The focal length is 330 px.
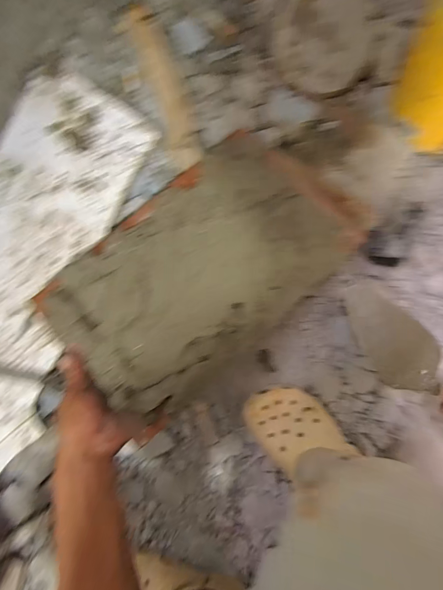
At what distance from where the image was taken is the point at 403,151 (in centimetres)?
53.9

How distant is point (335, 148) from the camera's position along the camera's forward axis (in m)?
0.52

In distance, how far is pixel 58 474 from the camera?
337 mm

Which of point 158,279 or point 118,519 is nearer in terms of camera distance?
point 118,519

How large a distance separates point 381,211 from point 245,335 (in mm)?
322

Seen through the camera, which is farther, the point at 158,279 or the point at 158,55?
the point at 158,55

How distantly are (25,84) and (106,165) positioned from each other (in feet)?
0.54

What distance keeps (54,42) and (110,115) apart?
4.83 inches

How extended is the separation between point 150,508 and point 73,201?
1.698 feet

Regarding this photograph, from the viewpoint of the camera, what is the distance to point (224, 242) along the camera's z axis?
438 millimetres

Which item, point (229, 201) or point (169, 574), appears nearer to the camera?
point (229, 201)

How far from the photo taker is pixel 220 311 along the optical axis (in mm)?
415

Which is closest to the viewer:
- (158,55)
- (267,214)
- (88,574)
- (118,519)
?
(88,574)

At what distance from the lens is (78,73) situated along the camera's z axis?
0.47 metres

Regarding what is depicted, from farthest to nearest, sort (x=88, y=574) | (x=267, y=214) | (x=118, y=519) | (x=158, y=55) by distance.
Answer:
(x=158, y=55) > (x=267, y=214) > (x=118, y=519) > (x=88, y=574)

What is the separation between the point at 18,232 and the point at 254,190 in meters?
0.35

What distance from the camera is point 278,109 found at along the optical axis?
1.678 feet

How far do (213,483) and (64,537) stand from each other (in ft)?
0.97

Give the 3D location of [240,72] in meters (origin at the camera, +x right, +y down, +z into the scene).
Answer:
(0.029, -0.353, 0.517)

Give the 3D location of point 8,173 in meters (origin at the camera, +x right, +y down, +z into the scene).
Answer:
(-0.317, -0.180, 0.483)

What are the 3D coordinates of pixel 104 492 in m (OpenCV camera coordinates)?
(-0.121, 0.206, 0.338)

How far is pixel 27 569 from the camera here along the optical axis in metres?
0.54

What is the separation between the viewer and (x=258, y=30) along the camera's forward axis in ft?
1.72
